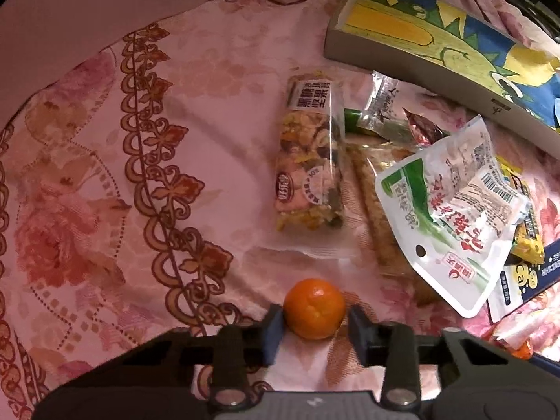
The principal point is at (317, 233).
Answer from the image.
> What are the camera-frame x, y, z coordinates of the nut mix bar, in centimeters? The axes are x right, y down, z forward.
[-0.4, -5.1, 16.6]
